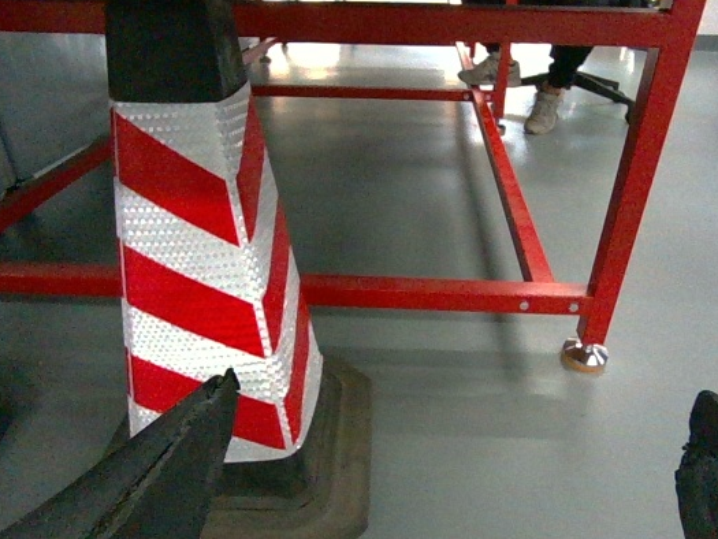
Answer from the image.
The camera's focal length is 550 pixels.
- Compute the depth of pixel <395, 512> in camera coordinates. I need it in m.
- 0.71 meters.
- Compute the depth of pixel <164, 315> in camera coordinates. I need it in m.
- 0.58 meters.
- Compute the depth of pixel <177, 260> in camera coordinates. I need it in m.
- 0.55 meters.
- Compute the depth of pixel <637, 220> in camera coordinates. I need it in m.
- 0.77 meters.
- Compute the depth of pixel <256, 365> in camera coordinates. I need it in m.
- 0.60 meters.
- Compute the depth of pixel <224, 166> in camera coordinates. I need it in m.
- 0.51 meters.
